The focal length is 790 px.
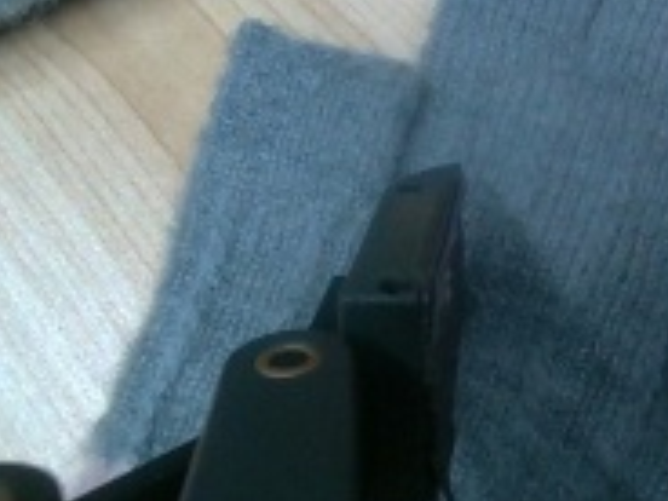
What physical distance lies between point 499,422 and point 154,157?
7.5cm

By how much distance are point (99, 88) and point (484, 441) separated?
0.09 meters

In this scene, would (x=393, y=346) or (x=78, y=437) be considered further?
(x=78, y=437)

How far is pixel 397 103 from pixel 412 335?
43 mm

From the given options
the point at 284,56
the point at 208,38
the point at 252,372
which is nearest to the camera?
the point at 252,372

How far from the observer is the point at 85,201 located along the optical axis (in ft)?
0.45

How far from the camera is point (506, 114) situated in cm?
10.0

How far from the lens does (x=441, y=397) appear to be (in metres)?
0.07

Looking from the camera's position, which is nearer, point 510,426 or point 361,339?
point 361,339

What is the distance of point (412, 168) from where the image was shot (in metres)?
0.10

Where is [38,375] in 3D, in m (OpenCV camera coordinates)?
(-0.042, 0.018, 0.129)

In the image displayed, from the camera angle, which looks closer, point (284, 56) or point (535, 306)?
point (535, 306)

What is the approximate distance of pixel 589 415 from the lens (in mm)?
88

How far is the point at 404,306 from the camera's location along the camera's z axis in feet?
0.22

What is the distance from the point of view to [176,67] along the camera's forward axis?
0.463 ft

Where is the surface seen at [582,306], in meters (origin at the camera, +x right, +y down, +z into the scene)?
(0.030, 0.007, 0.091)

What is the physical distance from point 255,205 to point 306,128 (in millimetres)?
12

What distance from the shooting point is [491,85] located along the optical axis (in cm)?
10.2

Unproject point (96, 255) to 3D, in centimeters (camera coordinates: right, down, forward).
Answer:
(-3.6, 0.1, 13.3)

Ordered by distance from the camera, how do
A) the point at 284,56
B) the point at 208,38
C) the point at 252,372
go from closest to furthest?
the point at 252,372 < the point at 284,56 < the point at 208,38

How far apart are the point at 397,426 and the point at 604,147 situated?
47 millimetres

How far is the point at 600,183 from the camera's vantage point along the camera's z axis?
0.09 metres

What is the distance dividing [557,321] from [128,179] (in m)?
0.08
